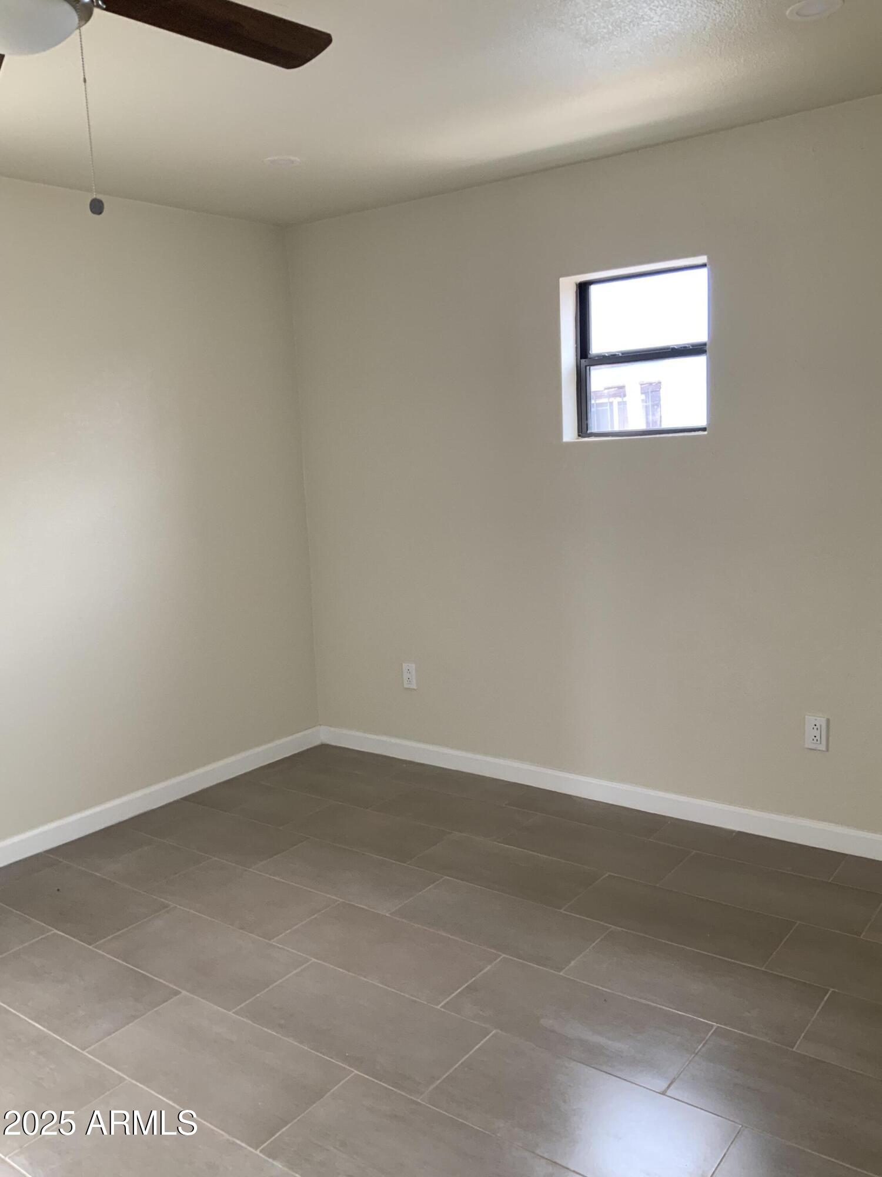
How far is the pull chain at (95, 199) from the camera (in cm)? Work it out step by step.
Opposite edges: (81, 26), (94, 216)
True size ≈ 29.9 cm
Apparent size = √((94 - 81)² + (216 - 26)²) = 190 px
Focal length ≈ 990 px
Distance = focal length × true size / apparent size = 990 × 29.9 / 190 = 155.8 cm
